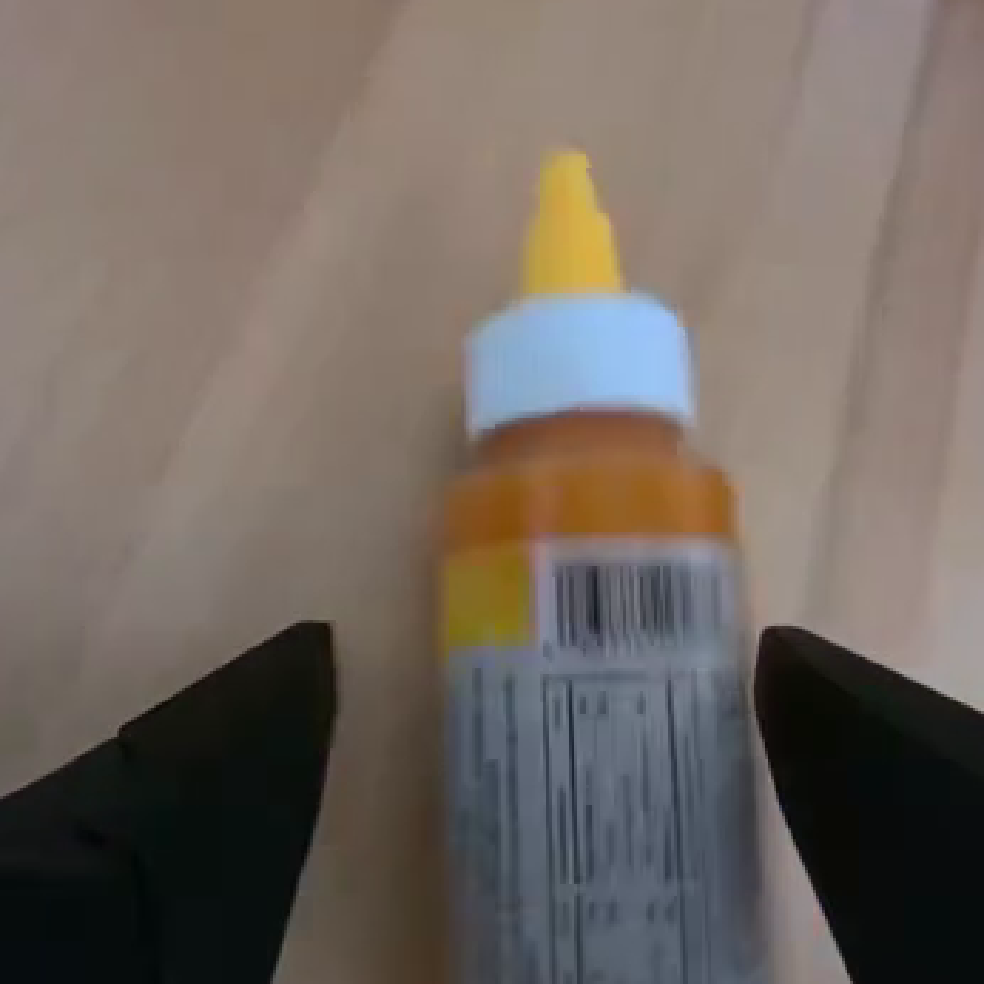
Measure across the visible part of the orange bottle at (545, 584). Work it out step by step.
Actual size ≈ 3.2 cm
Edge pixels: (440, 590), (738, 575)
Size in pixels = √((738 - 440)² + (590 - 575)²) = 298 px
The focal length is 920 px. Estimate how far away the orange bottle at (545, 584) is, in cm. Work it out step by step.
Depth = focal length × actual size / size in pixels = 920 × 3.2 / 298 = 9.9 cm
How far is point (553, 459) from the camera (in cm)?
9.7
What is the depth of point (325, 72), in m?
0.132
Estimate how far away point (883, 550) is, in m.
0.156
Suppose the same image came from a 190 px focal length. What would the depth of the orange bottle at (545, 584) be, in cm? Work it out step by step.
Depth = focal length × actual size / size in pixels = 190 × 3.2 / 298 = 2.0 cm
